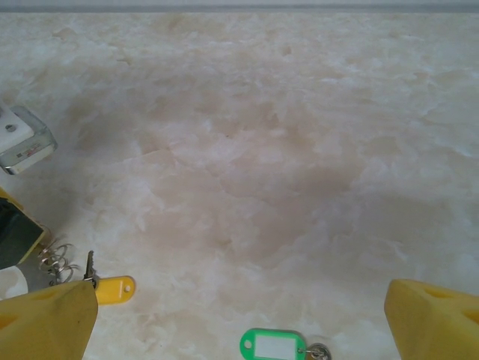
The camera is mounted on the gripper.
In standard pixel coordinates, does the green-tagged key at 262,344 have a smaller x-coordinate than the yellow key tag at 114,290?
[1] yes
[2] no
[2] no
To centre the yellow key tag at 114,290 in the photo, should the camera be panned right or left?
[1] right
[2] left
[2] left
